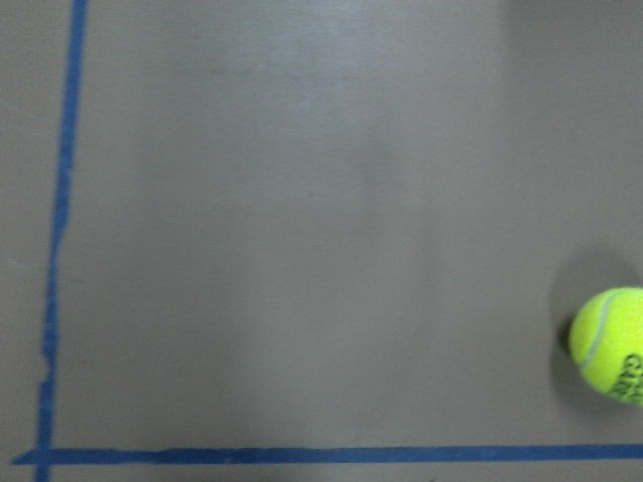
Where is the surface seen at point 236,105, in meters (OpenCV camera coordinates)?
(-0.056, -0.088, 0.304)

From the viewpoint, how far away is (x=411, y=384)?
305mm

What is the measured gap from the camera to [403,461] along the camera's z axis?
302 millimetres

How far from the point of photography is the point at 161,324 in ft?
0.970

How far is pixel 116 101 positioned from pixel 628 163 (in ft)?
1.140

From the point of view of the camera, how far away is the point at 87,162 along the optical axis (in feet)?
0.972

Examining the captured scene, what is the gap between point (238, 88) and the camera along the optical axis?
1.000ft

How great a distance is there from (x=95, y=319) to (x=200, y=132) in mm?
137

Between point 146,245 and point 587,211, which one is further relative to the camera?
point 587,211

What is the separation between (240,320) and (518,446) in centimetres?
20.2

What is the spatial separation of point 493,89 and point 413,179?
8.4 cm

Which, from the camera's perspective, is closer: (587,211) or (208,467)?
(208,467)

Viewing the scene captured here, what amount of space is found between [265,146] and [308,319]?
0.384 ft

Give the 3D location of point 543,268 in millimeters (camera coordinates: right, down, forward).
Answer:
(149, 20, 314)

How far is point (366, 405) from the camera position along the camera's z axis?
0.991ft

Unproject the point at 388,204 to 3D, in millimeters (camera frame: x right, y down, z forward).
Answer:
(44, -23, 308)

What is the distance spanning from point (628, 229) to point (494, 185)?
0.325ft

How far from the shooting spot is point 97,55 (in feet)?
0.982

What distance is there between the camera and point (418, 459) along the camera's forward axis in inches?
11.92

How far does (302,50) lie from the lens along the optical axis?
0.309 metres
